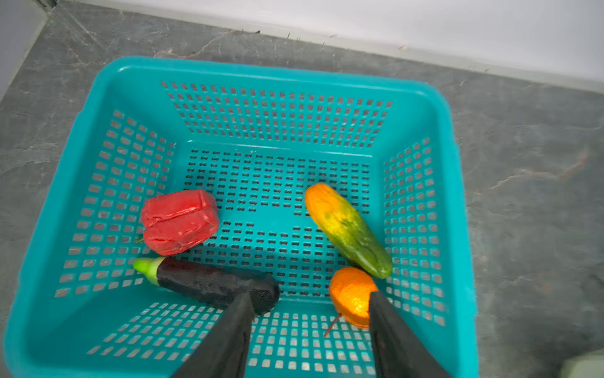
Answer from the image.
Q1. Once the photo is flipped left to right, which side of the frame holds the red pepper at pixel (179, 222), left or right?
A1. Right

Q2. If a hand at the photo's centre reaches for the red pepper at pixel (179, 222), does it go right or left?
A2. Left

